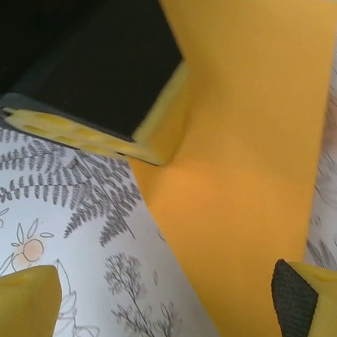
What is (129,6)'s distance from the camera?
0.093 m

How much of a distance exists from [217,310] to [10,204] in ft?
0.382

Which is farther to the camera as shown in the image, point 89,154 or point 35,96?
point 89,154

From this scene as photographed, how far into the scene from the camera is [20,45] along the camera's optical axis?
0.263ft

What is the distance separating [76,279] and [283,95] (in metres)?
0.142

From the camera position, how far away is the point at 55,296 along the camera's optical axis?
0.090 m

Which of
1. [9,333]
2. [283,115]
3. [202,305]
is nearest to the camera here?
[9,333]

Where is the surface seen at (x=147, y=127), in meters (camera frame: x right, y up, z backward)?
(-0.007, 0.013, -0.100)

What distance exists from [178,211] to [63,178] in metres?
0.065

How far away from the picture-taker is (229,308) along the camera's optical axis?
0.143 metres

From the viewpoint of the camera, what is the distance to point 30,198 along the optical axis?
167 millimetres

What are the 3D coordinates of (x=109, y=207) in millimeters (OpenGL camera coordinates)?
(-30, -20, -164)

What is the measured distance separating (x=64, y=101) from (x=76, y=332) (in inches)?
4.31

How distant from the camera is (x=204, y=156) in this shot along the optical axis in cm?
15.9

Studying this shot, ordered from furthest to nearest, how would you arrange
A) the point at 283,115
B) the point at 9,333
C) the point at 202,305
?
1. the point at 283,115
2. the point at 202,305
3. the point at 9,333

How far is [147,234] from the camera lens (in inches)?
6.21

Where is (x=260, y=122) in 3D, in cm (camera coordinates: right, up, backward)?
(4.8, 2.4, -16.7)

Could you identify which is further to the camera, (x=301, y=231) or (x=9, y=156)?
(x=9, y=156)

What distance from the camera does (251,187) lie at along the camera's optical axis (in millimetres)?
154

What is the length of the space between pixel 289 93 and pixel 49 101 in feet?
0.445

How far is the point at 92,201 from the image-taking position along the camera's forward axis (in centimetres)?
16.5

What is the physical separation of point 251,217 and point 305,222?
26 millimetres

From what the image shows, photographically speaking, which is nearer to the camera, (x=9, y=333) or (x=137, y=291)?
(x=9, y=333)
